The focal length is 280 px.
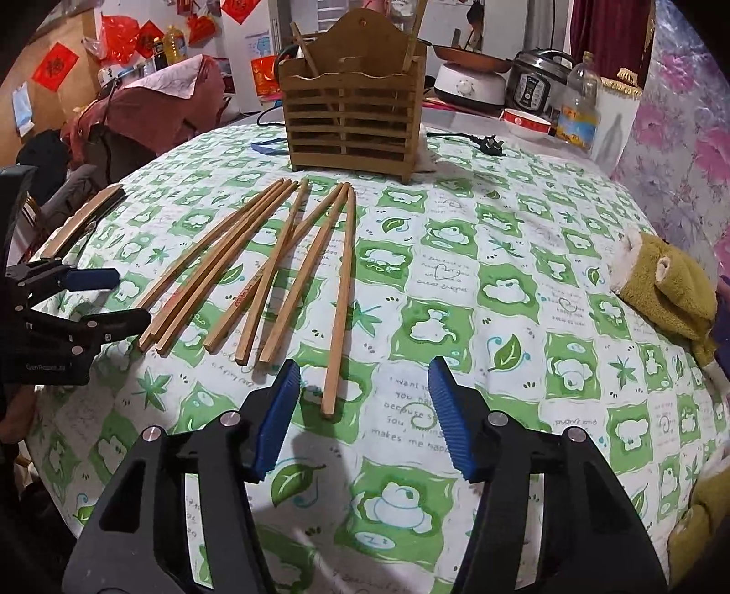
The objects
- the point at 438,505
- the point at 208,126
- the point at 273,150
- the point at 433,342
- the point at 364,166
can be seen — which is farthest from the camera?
the point at 208,126

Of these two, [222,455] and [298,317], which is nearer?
[222,455]

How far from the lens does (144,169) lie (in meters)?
0.392

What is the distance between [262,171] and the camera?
0.994ft

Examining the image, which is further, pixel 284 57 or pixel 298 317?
pixel 284 57

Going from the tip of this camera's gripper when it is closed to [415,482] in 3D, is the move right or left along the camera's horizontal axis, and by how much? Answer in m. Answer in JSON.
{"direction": "right", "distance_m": 0.020}

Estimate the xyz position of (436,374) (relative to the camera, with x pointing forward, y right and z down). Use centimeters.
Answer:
(10.6, 2.8, 3.3)

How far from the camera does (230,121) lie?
2.134 meters

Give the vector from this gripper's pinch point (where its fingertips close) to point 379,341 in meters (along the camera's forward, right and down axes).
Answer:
(0.018, 0.006, -0.011)

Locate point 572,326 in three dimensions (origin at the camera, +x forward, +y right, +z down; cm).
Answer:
(14.9, 13.7, 2.3)

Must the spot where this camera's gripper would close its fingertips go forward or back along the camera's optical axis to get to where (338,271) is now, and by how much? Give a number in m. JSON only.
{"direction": "forward", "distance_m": 0.056}

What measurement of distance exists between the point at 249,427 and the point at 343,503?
0.187ft

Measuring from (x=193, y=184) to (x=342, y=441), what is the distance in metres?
0.347

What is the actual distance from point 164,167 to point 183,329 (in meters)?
0.417

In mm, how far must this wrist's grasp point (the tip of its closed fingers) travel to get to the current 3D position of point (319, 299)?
59

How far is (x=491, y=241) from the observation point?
0.681ft

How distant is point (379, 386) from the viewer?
130mm

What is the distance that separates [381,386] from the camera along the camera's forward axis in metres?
0.130

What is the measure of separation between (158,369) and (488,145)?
48.1 cm

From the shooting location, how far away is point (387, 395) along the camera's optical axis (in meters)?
0.126

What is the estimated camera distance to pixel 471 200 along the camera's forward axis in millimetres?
252

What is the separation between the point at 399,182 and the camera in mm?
279

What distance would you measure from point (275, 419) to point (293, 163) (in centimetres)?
30.2

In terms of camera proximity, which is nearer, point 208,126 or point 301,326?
point 301,326

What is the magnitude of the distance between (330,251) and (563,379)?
0.176 metres

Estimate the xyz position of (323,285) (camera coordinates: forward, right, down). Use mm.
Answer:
(177, -27, -5)

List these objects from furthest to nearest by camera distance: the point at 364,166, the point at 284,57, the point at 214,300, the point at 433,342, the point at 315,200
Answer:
1. the point at 284,57
2. the point at 364,166
3. the point at 315,200
4. the point at 214,300
5. the point at 433,342
